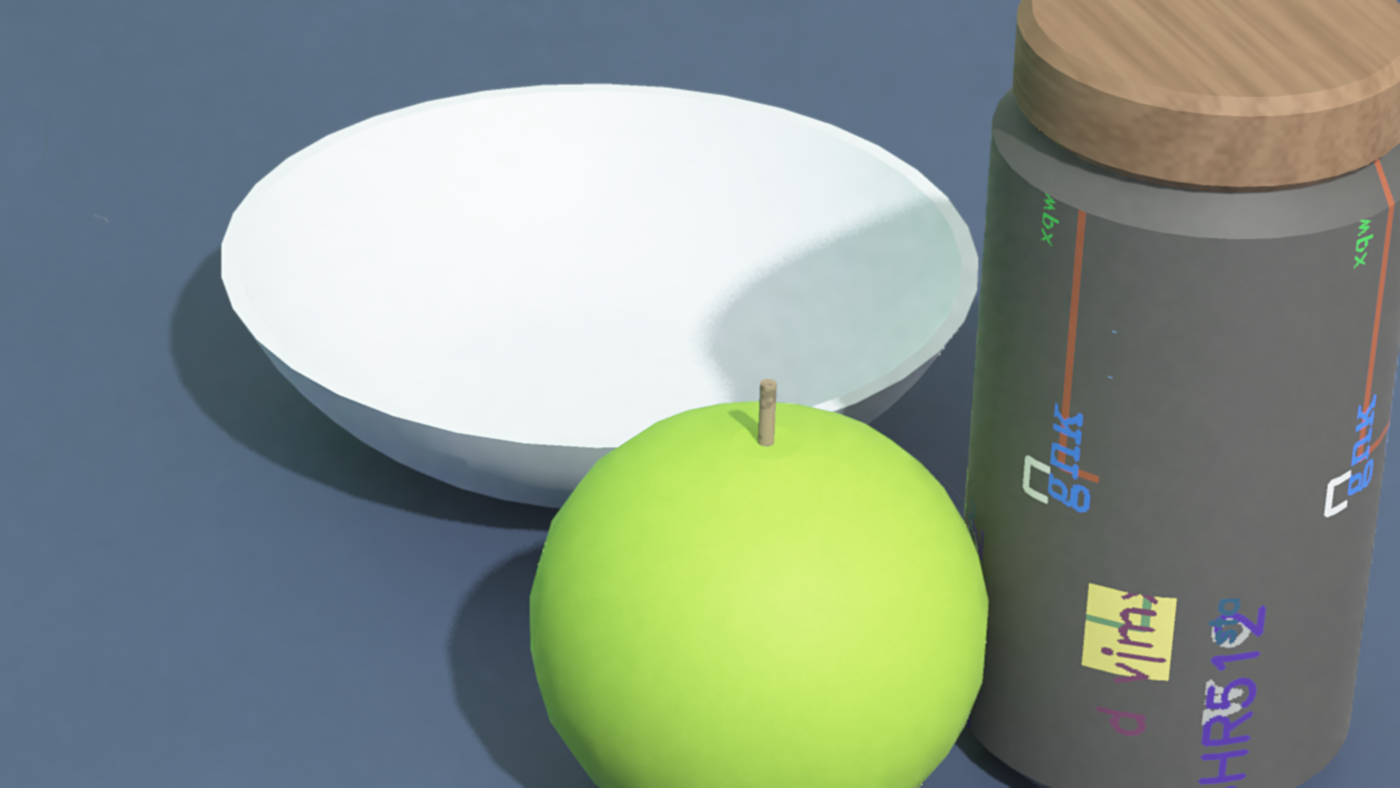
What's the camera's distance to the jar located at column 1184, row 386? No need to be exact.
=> 58 cm
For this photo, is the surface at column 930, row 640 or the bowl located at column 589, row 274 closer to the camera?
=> The surface at column 930, row 640
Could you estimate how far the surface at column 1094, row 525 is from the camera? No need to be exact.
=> 60 cm
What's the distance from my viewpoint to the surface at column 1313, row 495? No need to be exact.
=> 60 cm
